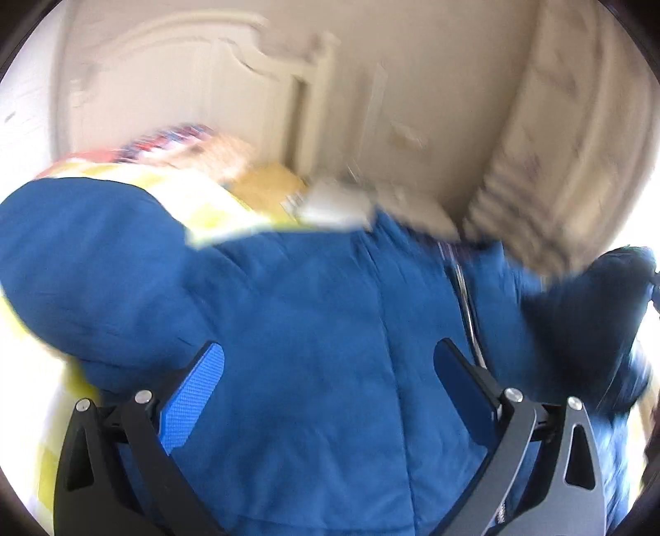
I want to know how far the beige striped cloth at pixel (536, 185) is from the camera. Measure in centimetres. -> The depth of the beige striped cloth at pixel (536, 185) is 59.3 cm.
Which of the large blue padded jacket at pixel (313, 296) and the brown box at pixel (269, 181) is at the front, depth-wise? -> Of the large blue padded jacket at pixel (313, 296) and the brown box at pixel (269, 181), the lower depth value goes to the large blue padded jacket.
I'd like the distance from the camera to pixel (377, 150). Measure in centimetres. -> The camera is separated from pixel (377, 150) by 93.5 cm.
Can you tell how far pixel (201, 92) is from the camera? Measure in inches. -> From where the picture was taken, pixel (201, 92) is about 30.2 in away.
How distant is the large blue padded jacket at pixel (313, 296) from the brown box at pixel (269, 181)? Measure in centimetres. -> distance from the brown box at pixel (269, 181) to the large blue padded jacket at pixel (313, 296) is roughly 75.2 cm
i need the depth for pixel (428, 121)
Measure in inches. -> The distance from the camera to pixel (428, 121) is 32.8 in.
